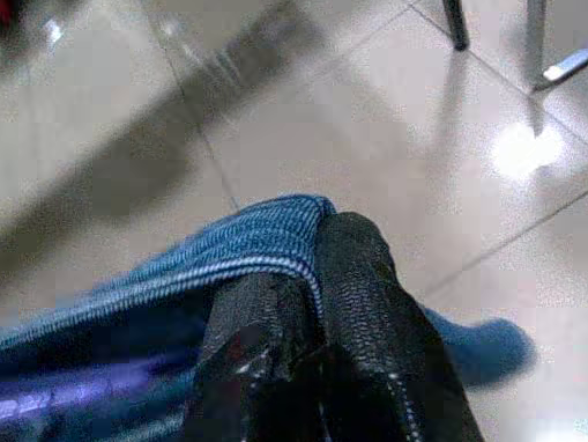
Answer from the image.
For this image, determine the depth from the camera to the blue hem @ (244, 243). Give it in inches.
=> 3.2
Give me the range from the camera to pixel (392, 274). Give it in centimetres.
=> 7.3
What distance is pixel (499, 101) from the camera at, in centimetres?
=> 81.2
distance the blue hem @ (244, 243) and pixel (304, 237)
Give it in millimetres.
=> 11
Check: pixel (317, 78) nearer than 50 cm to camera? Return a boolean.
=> false
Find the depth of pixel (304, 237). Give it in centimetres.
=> 8.3
